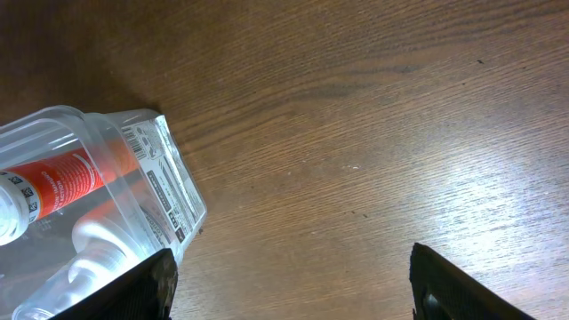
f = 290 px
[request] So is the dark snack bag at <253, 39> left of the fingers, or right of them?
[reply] Not in the image.
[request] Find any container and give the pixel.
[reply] <152, 169>
